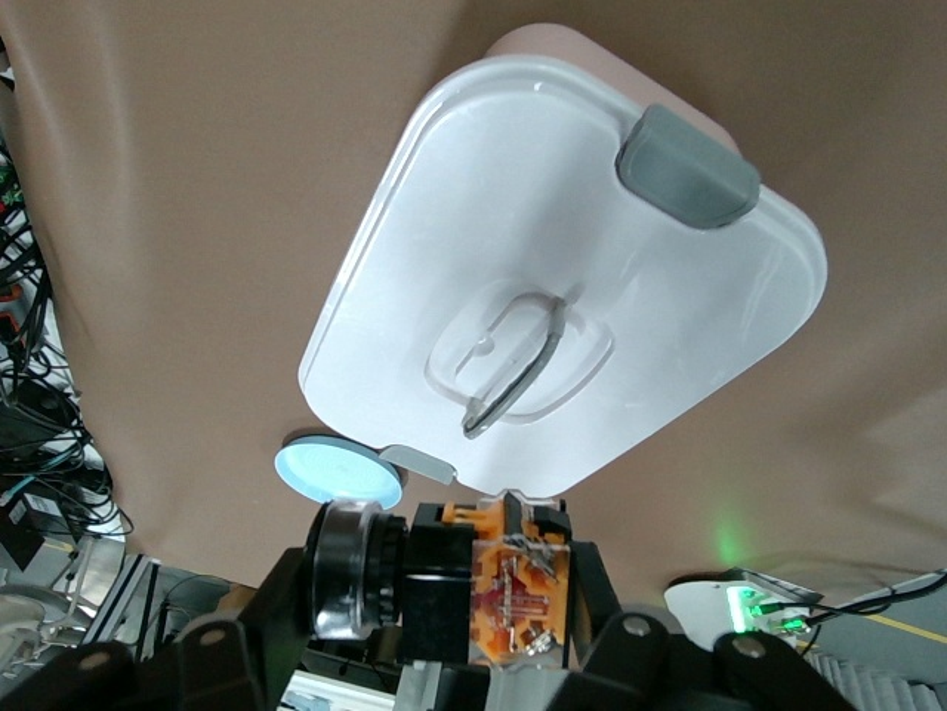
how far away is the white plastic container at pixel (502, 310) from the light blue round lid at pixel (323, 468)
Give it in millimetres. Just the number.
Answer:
573
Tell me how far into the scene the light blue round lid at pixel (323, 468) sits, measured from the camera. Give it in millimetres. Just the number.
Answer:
826
